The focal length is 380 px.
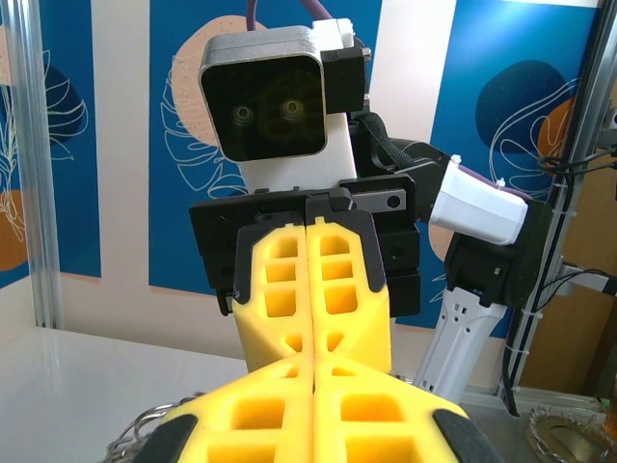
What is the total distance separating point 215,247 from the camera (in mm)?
170

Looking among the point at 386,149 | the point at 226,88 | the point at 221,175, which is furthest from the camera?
the point at 221,175

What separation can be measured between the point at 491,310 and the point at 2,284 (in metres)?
0.887

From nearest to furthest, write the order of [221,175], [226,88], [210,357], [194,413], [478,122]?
[194,413]
[226,88]
[478,122]
[221,175]
[210,357]

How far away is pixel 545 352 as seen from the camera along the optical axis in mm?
1005

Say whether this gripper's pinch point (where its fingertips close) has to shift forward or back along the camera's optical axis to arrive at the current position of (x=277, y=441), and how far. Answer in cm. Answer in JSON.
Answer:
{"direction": "back", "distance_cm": 3.5}

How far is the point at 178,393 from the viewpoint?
70.5cm

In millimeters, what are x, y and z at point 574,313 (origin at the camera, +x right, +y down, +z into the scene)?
(684, 212, 969)

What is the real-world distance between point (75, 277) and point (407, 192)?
0.897m

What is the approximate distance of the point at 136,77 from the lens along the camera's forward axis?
72.4 cm

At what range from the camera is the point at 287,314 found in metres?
0.123

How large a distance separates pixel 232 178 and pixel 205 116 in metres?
0.129

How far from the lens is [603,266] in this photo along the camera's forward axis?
0.922 metres

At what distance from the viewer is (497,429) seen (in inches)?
27.61

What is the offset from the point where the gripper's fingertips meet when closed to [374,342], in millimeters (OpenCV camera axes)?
(18, -2, 19)

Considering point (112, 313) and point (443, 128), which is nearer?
point (443, 128)

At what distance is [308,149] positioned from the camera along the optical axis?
0.158m

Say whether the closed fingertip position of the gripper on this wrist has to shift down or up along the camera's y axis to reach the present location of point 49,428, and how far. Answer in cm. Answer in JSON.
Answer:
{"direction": "down", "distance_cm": 28.0}

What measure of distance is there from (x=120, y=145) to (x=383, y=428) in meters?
0.831

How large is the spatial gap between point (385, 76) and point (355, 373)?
2.245 ft

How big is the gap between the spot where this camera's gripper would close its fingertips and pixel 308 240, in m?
0.055

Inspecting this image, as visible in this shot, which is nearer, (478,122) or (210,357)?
(478,122)

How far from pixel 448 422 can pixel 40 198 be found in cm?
93.9

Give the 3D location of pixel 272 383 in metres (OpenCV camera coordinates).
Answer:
(-0.007, 0.030, 0.075)

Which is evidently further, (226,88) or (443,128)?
(443,128)

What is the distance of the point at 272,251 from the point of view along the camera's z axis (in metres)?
0.139

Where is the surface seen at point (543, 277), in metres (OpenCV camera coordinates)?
(0.442, 0.088, 0.710)
